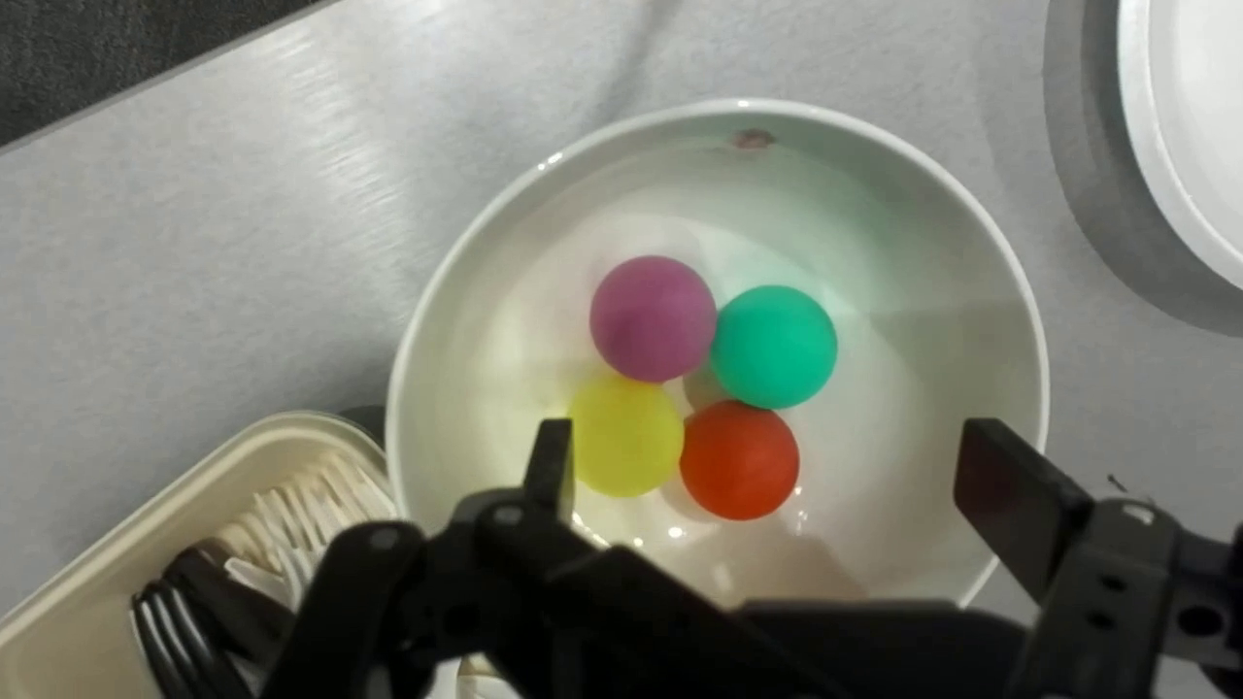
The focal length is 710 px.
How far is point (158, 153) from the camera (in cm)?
22.7
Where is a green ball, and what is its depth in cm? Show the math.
Pixel: (774, 346)
Opposite edges: (762, 407), (788, 287)
Span in pixels = sqrt((788 - 762)^2 + (407 - 287)^2) = 123 px
Physical span: about 3.8 cm
Distance = focal length * physical span / span in pixels = 710 * 3.8 / 123 = 21.9 cm
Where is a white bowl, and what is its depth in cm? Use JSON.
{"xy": [757, 187], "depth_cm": 21.3}
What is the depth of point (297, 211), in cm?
23.4
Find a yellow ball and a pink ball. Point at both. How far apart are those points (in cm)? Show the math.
Yellow ball: pixel (623, 414), depth: about 22.3 cm
Pink ball: pixel (654, 307), depth: about 21.1 cm
Gap across the image: about 3.4 cm
Depth gap = 22.3 - 21.1 = 1.2 cm
Straight-line distance = sqrt(gap across the image^2 + depth gap^2) = sqrt(3.4^2 + 1.2^2) = 3.6 cm
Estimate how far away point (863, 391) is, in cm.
24.1
